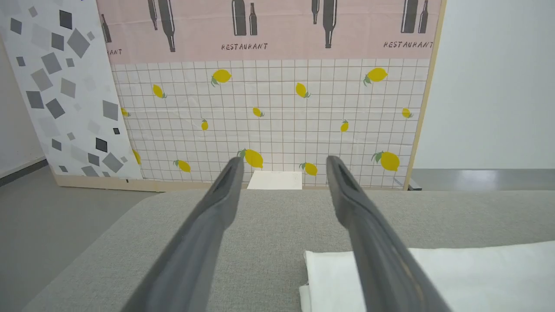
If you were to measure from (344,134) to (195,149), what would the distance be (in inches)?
26.54

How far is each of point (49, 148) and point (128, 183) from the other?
46.5 cm

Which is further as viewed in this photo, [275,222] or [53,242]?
[53,242]

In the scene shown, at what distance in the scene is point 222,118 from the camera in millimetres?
923

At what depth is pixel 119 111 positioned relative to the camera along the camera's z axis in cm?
94.9

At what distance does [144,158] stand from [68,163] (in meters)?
0.474

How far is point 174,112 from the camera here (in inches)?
36.77

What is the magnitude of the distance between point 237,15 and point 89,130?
896 mm

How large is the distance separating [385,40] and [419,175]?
0.761 meters

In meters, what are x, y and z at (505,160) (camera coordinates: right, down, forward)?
(1.218, 0.066, 1.066)

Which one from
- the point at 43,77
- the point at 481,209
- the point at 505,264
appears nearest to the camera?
the point at 505,264

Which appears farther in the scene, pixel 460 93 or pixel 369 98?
pixel 460 93

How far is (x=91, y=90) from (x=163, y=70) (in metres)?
0.369

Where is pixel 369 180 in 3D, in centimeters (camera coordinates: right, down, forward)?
(42.7, 15.0, 96.5)

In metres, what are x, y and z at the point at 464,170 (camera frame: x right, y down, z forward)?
(1.018, 0.123, 1.114)

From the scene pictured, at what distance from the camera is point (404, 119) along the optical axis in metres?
0.849

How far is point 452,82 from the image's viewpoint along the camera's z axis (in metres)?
0.958

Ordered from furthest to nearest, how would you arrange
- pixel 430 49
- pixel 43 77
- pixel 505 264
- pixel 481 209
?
pixel 43 77, pixel 430 49, pixel 481 209, pixel 505 264

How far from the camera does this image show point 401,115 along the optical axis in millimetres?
844

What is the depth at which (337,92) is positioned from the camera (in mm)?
838

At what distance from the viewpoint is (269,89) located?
85.9cm

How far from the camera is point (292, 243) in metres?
0.303
